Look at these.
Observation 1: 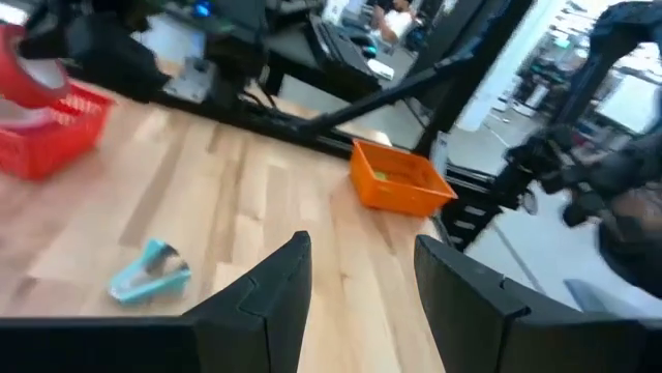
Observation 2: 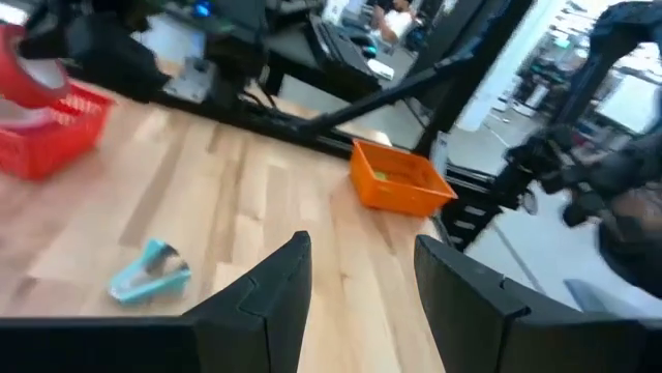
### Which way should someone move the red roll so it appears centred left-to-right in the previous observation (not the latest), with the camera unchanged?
right

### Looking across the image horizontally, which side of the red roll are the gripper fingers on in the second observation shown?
right

